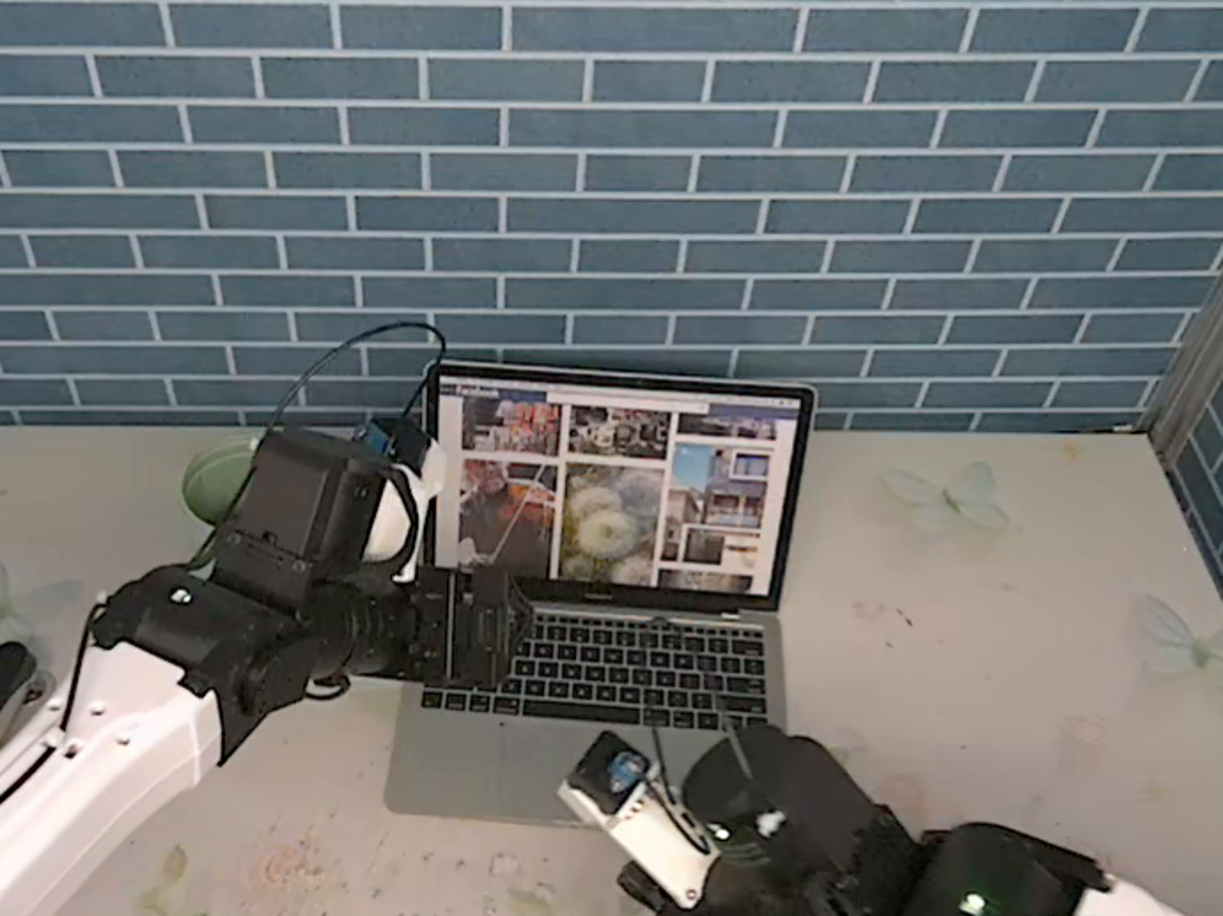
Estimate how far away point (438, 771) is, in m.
1.00
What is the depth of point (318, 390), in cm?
123.6
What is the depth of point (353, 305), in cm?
115.6
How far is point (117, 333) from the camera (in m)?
1.18
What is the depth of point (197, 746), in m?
0.55
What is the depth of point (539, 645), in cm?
107.3
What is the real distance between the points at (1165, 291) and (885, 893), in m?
0.80
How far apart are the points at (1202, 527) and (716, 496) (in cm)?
51.9
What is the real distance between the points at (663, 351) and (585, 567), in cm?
23.9
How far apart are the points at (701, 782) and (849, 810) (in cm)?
6.8
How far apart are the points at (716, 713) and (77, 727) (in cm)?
61.7
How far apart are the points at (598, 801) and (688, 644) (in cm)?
42.7
